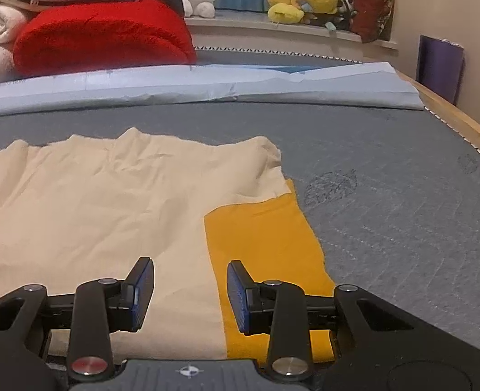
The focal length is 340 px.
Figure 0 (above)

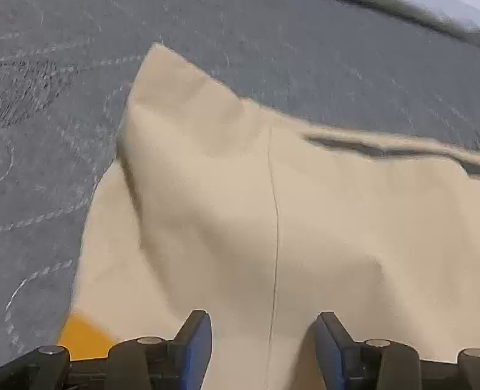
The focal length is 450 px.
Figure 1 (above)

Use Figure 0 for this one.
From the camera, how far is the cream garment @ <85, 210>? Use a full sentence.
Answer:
The distance between the camera and the cream garment @ <85, 210> comes out to 0.34 m.
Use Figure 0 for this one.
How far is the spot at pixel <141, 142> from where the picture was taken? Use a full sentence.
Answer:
The distance between the camera and the spot at pixel <141, 142> comes out to 0.46 m.
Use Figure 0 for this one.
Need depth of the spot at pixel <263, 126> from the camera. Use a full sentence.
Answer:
From where the picture was taken, the spot at pixel <263, 126> is about 0.76 m away.
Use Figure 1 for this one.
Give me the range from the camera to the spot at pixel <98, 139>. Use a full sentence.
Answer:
Judging by eye, the spot at pixel <98, 139> is 0.29 m from the camera.
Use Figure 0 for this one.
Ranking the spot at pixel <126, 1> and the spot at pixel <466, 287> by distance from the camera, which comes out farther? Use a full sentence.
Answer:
Between the spot at pixel <126, 1> and the spot at pixel <466, 287>, the greater distance from the camera belongs to the spot at pixel <126, 1>.
